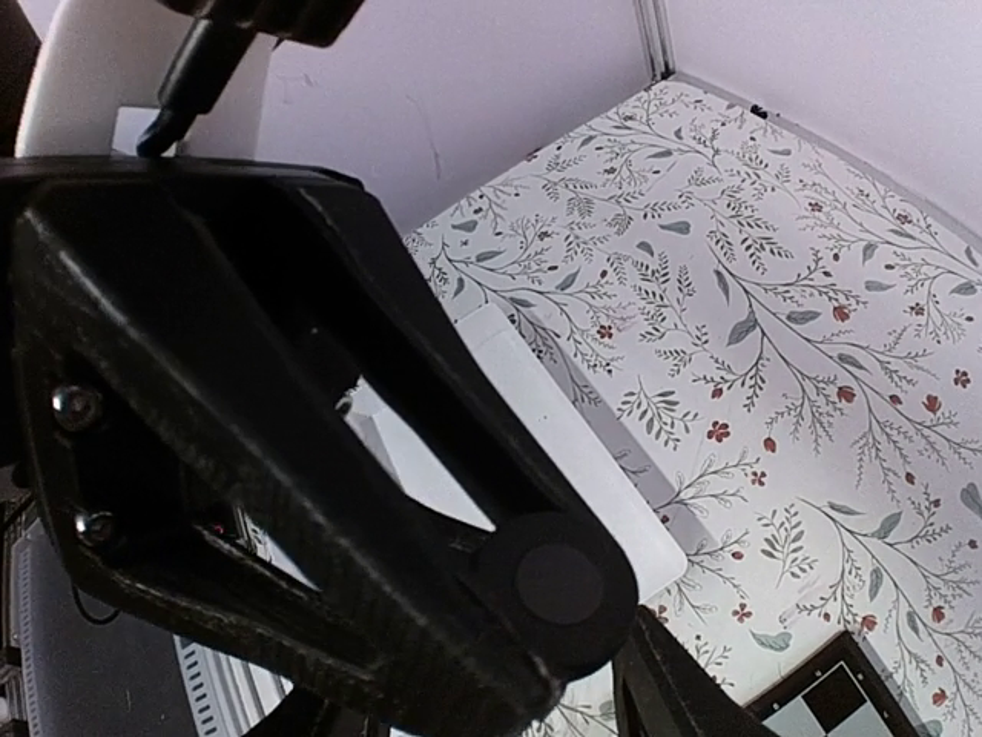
The arm's lateral step to align the jaws with the flowered table cover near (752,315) is 21.0 centimetres right.
Relative to the camera, the flowered table cover sits at a depth of 38.8 centimetres.
